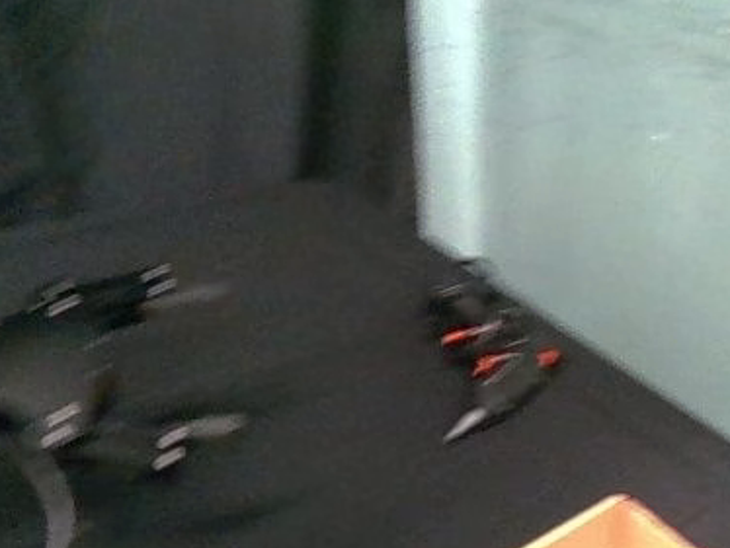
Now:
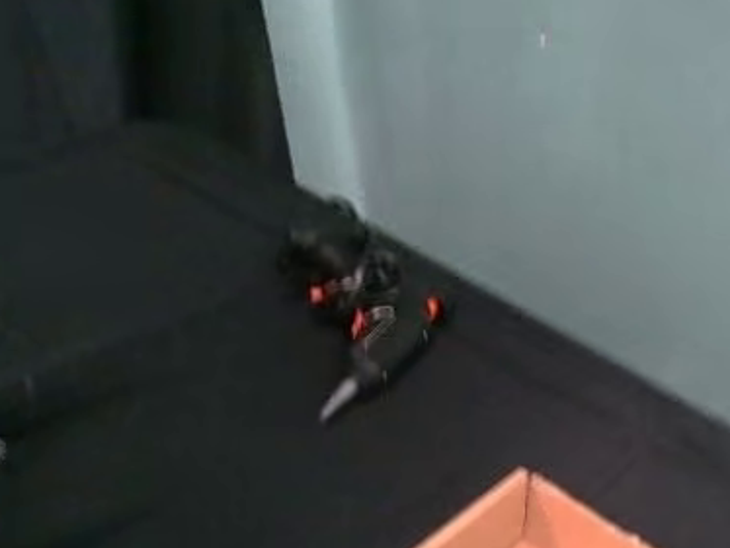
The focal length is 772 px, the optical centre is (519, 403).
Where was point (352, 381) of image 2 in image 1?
[477, 411]
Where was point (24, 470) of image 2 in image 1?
[215, 453]
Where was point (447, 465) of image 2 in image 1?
[552, 488]
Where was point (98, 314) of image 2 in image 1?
[272, 337]
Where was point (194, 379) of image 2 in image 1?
[347, 396]
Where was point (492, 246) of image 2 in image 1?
[593, 313]
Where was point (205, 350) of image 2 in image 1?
[357, 374]
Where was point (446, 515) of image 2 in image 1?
[548, 528]
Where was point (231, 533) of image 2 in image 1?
[374, 521]
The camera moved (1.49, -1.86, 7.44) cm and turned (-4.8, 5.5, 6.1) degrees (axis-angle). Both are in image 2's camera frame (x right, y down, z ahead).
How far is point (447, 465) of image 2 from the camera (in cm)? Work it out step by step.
Match in image 1: (552, 488)
Lens distortion: small
With the camera's turn undone = (552, 488) rotated by (4.8, -5.5, -6.1) degrees = (483, 423)
Parallax in y = 423 − 465 = -42 px
Pixels from centre = 423 − 403 = 20 px
Depth = (focal length × move down − pixels from centre × move ahead) ÷ parallax = (772 × (-1.86) − 20 × 7.44) ÷ (-42) = (-1435.92 − 148.8) ÷ (-42) = -1584.72 ÷ (-42) = 37.7 cm
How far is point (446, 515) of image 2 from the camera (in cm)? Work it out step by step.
Match in image 1: (548, 528)
Lens distortion: small
With the camera's turn undone = (548, 528) rotated by (4.8, -5.5, -6.1) degrees = (484, 463)
Parallax in y = 463 − 515 = -52 px
Pixels from centre = 463 − 403 = 60 px
Depth = (focal length × move down − pixels from centre × move ahead) ÷ parallax = (772 × (-1.86) − 60 × 7.44) ÷ (-52) = (-1435.92 − 446.4) ÷ (-52) = -1882.32 ÷ (-52) = 36.2 cm
